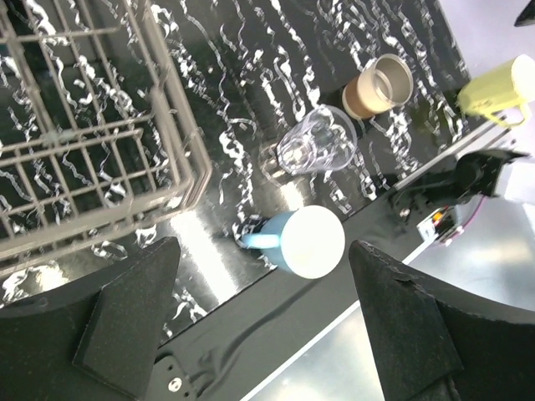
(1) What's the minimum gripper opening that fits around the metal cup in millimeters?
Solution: 70
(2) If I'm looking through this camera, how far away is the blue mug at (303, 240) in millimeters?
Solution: 373
